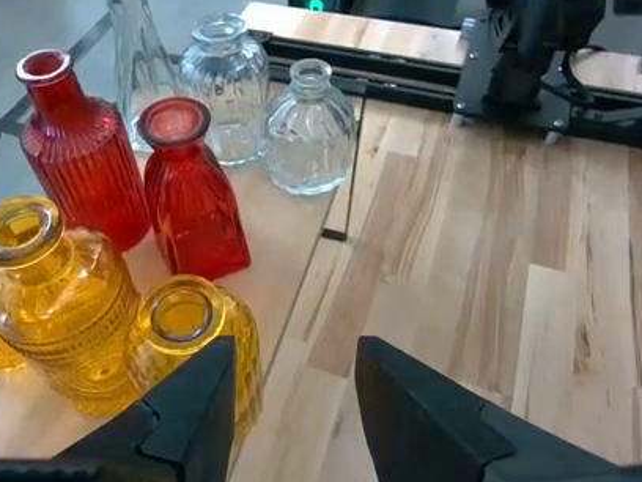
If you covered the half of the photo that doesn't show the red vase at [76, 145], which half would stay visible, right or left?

Left

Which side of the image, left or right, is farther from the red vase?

Right

